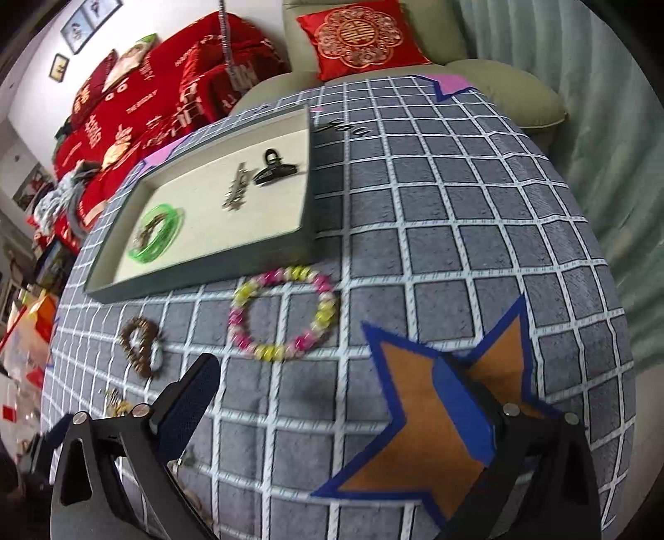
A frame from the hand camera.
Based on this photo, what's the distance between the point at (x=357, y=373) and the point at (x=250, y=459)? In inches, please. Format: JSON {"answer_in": 3.3}
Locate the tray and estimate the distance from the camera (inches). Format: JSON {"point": [207, 266], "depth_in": 6.7}
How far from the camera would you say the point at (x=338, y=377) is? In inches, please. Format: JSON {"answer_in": 5.3}
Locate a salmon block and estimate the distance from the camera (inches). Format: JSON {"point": null, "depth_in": null}
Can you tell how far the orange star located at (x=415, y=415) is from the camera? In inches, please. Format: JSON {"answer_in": 4.5}
